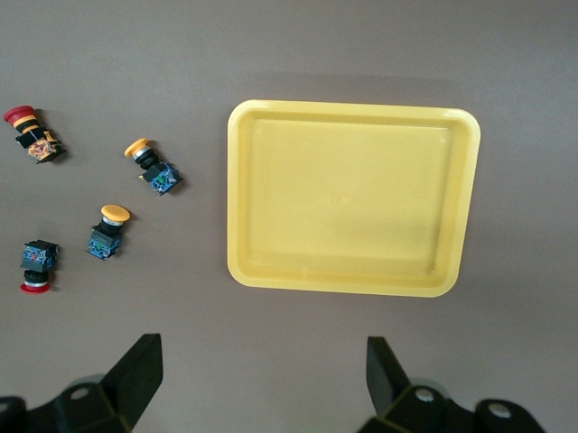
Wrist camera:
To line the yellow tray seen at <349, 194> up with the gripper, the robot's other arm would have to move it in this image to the left.
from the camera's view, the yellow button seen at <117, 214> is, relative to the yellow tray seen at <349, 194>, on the left.
